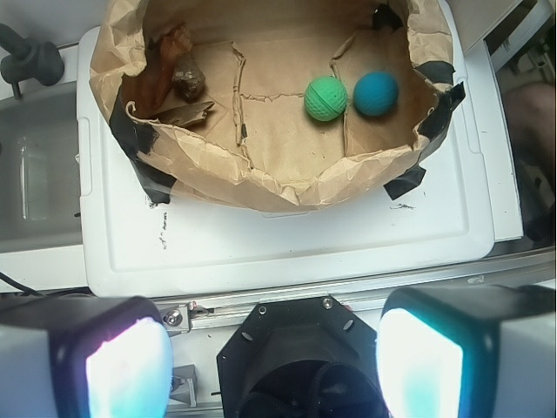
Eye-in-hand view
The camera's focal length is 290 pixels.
1. Estimate the camera's range to the white lid at x=287, y=252. (in mm)
280
2. how far away is the white lid at x=287, y=252 from pixel x=96, y=150
(in mm)
222
3. Depth reading at pixel x=96, y=150, in mm?
289
4. How far off is pixel x=164, y=15 from whoever took this picture, in mm?
258
